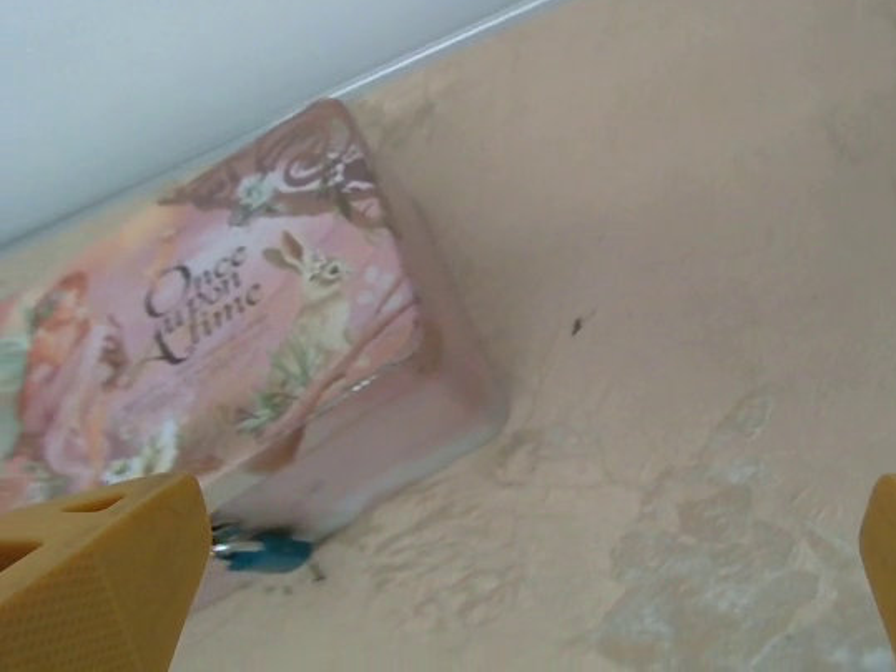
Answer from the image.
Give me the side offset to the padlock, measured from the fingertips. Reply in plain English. About 4.4 in to the left, I think.
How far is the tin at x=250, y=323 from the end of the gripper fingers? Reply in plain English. The gap is 8.3 in.
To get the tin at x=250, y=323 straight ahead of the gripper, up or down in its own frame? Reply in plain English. Move the gripper down.
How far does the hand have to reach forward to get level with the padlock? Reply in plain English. That'd be 4.7 in.
